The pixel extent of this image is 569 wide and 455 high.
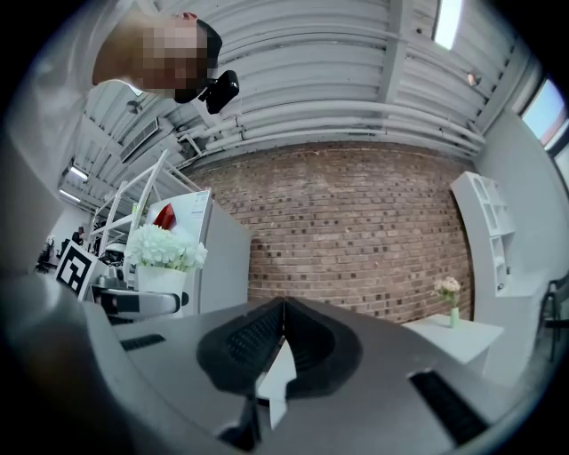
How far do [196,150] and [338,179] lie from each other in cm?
169.8

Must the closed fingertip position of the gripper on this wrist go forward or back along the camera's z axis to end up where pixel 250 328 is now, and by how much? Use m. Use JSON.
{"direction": "back", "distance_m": 0.046}

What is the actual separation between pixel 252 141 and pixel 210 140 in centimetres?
57.6

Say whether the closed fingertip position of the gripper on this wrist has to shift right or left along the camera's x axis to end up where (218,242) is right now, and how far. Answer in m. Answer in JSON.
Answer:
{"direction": "left", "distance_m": 0.331}

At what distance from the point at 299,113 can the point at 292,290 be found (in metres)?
1.579

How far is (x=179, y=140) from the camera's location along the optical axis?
4.004ft

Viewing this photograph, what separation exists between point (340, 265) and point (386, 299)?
0.434m

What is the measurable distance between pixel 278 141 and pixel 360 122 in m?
0.910

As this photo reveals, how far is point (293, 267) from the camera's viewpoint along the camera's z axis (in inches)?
38.32

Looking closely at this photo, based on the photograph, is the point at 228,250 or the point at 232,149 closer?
the point at 228,250

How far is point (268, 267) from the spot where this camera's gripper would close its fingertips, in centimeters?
94.9

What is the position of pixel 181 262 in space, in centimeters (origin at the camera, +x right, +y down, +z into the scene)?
(-14.9, 5.3, 16.0)

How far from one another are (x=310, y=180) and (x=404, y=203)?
2.890 feet

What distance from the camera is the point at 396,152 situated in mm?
1149

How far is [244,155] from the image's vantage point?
1.499 m

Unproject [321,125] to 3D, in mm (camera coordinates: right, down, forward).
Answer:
(349, -991, 1129)

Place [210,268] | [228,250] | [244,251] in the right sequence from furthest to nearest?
[244,251], [228,250], [210,268]

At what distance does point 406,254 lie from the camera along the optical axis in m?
0.832

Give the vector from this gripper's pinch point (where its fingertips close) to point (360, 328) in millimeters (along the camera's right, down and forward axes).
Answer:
(44, -1, -54)

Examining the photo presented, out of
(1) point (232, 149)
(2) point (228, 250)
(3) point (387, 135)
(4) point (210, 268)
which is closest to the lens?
(4) point (210, 268)

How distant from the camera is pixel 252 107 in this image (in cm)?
121.3

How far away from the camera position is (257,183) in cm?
129.6

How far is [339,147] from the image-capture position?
128.7 centimetres

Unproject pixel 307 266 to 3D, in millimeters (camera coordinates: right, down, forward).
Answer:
(155, 299, 960)

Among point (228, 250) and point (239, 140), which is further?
point (239, 140)

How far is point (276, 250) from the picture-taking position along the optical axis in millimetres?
1041

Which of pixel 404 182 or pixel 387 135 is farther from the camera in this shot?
pixel 387 135
